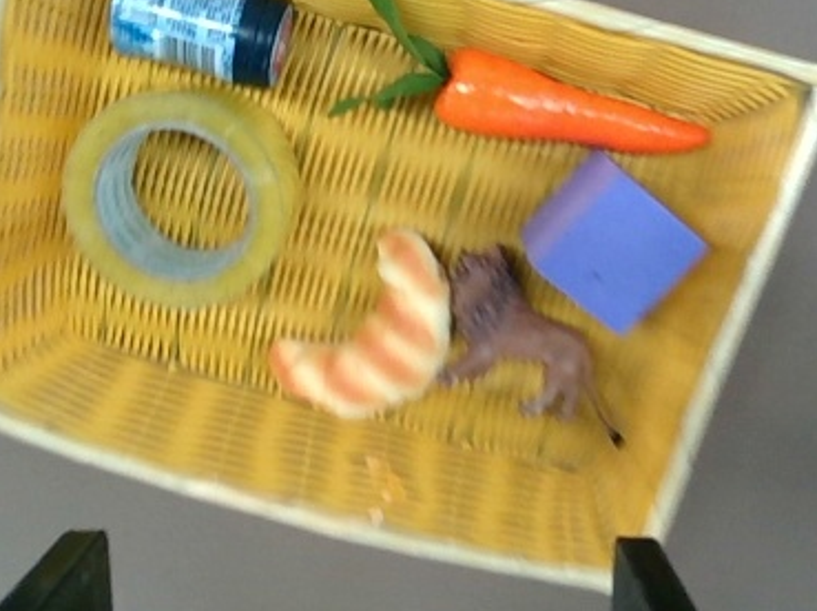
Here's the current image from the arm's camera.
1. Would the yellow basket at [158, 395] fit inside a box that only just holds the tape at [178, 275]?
No
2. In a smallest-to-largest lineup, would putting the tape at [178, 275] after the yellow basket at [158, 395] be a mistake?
Yes
